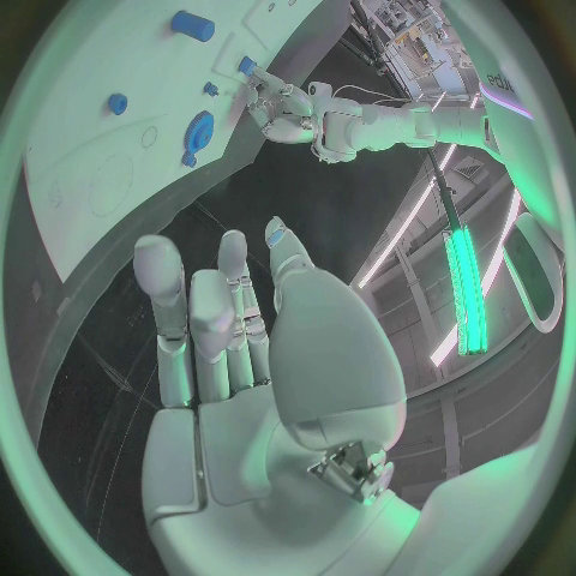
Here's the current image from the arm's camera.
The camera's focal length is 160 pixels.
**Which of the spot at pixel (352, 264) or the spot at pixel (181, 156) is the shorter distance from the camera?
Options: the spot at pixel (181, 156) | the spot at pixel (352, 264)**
the spot at pixel (181, 156)

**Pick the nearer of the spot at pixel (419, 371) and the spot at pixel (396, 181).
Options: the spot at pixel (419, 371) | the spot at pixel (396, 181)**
the spot at pixel (396, 181)

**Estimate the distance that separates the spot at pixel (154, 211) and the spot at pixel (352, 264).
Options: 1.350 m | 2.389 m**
1.350 m

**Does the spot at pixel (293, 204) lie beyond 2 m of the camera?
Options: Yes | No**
No

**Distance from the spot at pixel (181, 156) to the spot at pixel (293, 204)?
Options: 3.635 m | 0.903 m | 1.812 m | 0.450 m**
0.903 m

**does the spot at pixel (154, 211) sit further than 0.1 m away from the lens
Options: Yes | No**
Yes

